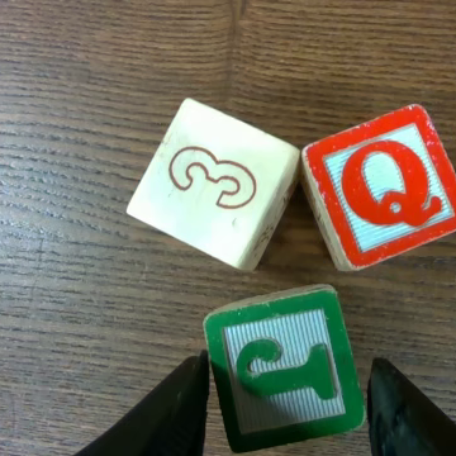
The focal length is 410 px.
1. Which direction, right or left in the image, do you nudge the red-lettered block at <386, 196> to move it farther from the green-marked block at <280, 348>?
right
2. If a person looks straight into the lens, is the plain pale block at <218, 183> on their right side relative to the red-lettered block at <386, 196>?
yes
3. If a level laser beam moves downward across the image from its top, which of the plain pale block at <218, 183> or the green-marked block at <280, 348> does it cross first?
the plain pale block
